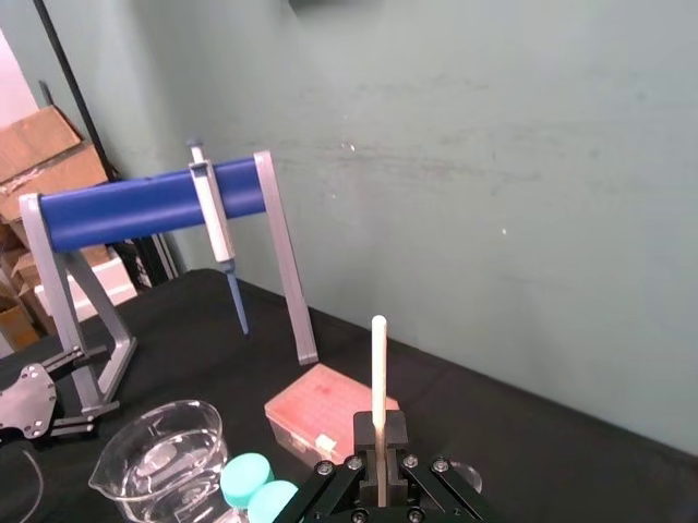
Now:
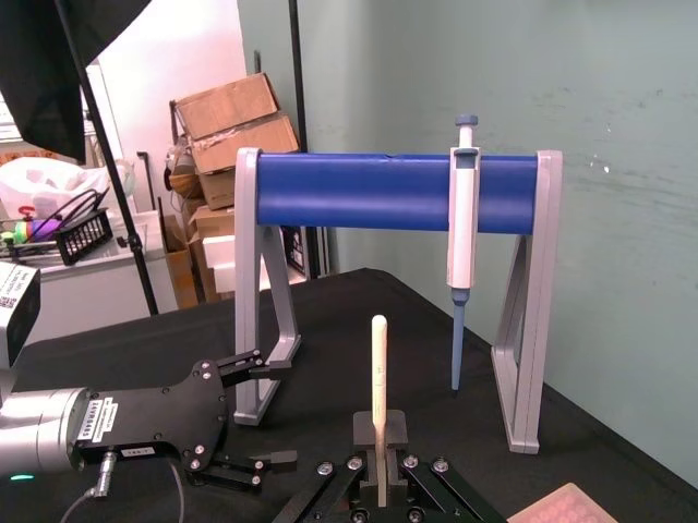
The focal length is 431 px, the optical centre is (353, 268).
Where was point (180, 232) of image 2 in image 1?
[6, 289]
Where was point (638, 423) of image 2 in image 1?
[427, 328]
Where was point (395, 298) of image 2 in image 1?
[221, 287]
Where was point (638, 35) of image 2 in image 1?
[339, 48]
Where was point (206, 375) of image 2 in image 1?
[34, 374]
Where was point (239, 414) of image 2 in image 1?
[86, 409]
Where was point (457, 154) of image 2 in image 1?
[193, 168]
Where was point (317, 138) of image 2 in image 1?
[131, 161]
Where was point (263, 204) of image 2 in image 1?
[55, 236]
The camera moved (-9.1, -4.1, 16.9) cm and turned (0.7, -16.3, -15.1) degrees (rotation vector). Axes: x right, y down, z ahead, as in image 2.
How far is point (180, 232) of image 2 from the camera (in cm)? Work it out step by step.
In image 1: (6, 289)
Lens distortion: small
Without the rotation = (6, 289) rotated by (-0.7, 16.3, 15.1) degrees = (178, 228)
Parallax in y = 228 - 232 = -4 px, too small to triangulate
Depth ≈ 225.9 cm
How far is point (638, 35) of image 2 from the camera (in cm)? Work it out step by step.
In image 1: (339, 48)
Lens distortion: small
Without the rotation = (339, 48) rotated by (-0.7, 16.3, 15.1) degrees = (523, 64)
Parallax in x = 523 - 638 = -115 px
Pixels from centre = 523 - 353 = 170 px
Depth = (focal length · move right - pixels from centre · move ahead) / parallax = (431 · (-9.1) - 170 · 16.9) / (-115) = (-3922.1 - 2873) / (-115) = -6795.1 / (-115) = 59.1 cm
